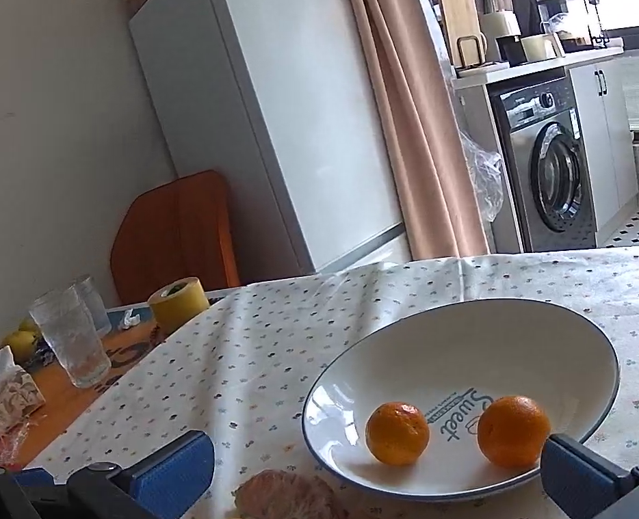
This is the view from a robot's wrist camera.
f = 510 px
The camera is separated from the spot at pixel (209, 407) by 0.43 m.
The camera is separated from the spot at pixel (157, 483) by 0.10 m.
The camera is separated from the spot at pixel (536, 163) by 1.73 m.
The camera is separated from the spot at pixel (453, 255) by 1.39 m.
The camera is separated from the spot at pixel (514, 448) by 0.24 m.
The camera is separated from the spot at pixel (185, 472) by 0.11 m.
